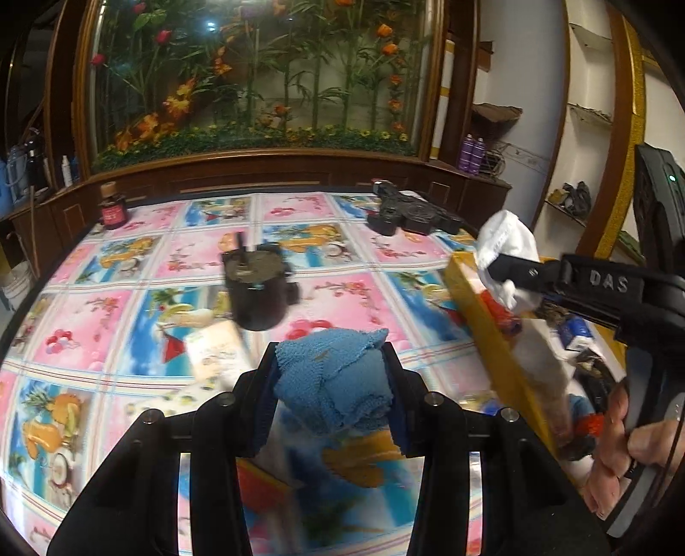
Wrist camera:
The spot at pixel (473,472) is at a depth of 5.1 inches.
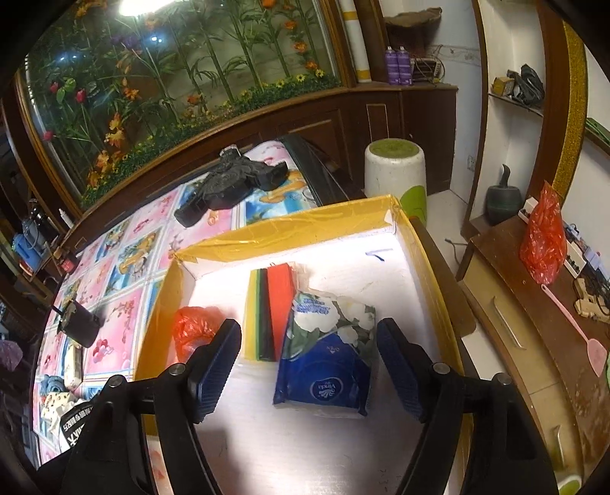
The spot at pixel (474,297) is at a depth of 29.3 inches.
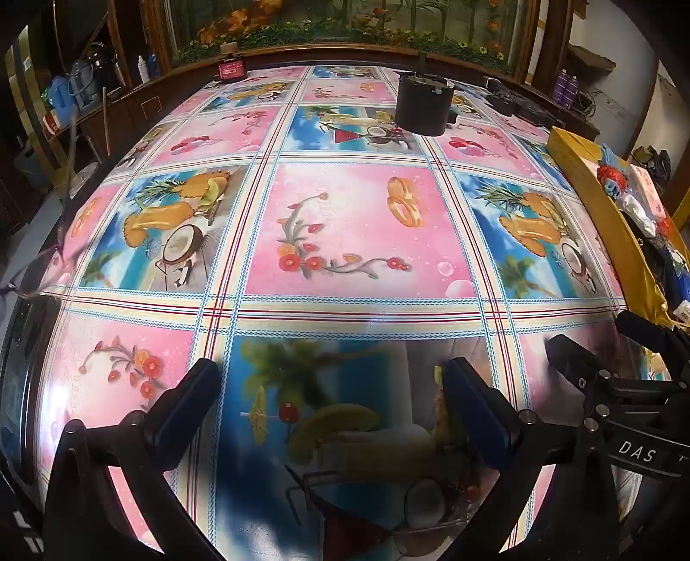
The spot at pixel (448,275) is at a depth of 5.4 inches.
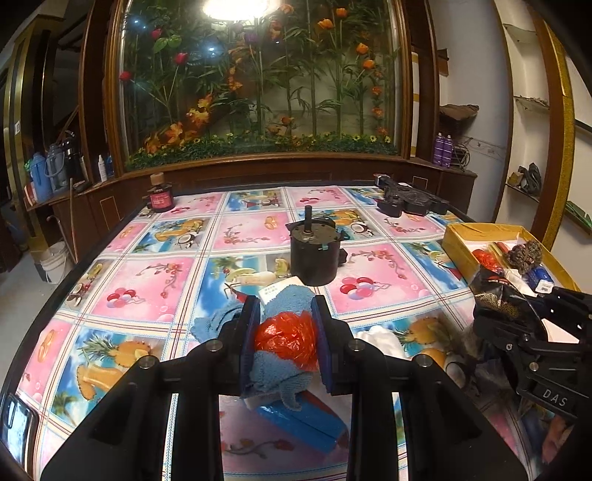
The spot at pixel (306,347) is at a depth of 3.6 inches.
